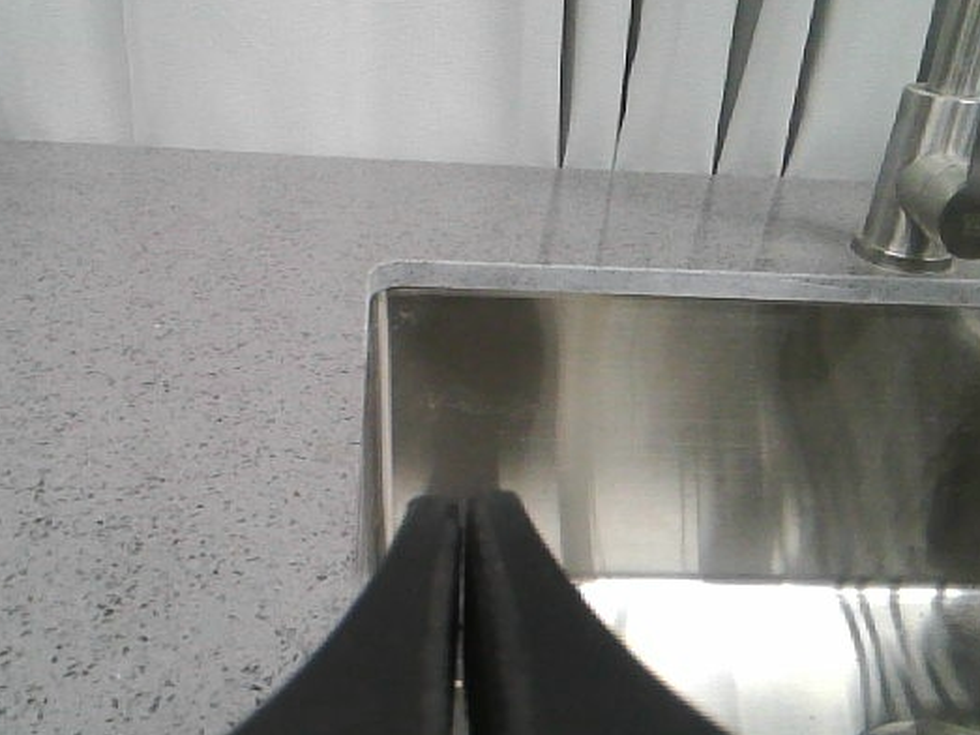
To center on the faucet near 949,201, the arm must translate right.
